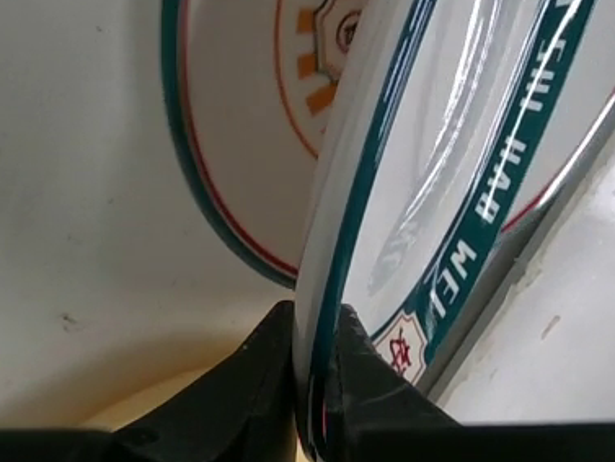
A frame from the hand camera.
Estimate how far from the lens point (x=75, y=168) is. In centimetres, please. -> About 17.6 centimetres from the camera.
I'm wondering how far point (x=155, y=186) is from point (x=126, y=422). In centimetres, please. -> The distance is about 8.1 centimetres.
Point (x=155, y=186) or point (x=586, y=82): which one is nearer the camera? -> It looks like point (x=155, y=186) is nearer.
